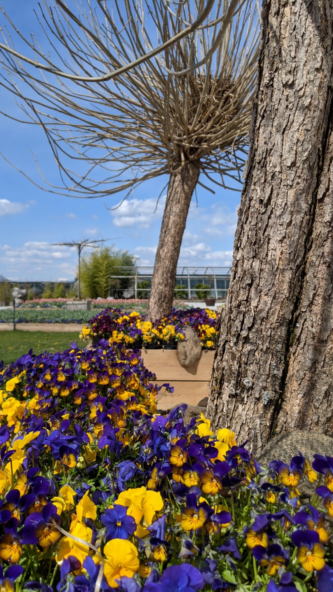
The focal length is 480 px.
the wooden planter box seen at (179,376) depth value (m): 2.77
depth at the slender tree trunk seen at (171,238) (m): 3.12
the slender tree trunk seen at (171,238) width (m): 0.14
